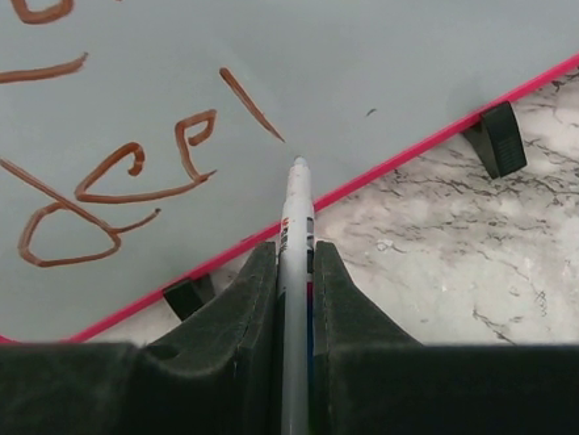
Q: From the camera, how far is the spot at pixel <164, 410>? Round it.
A: 4 centimeters
Q: Is the distance from the camera to the spot at pixel <49, 67> greater than the distance to the spot at pixel <246, 104>? (yes/no)
A: No
Q: Which is nearest the camera out of the spot at pixel <85, 293> and the spot at pixel <42, 171>?
A: The spot at pixel <42, 171>
Q: Depth of the spot at pixel <150, 116> from the viewer? Round it.
A: 18 centimeters
Q: Not the pixel distance, the real one: how far is the spot at pixel <164, 410> from the spot at pixel <129, 111>? Round it.
A: 15 centimeters
Q: From the spot at pixel <85, 293>, how far is the spot at pixel <49, 67>? Round it.
A: 11 centimeters
Q: From this vantage point, how far off is the spot at pixel <129, 111>? Round it.
A: 17 centimeters
Q: I'd like to know the distance between the spot at pixel <42, 171> and the spot at pixel <150, 116>. Round it.
A: 4 centimeters
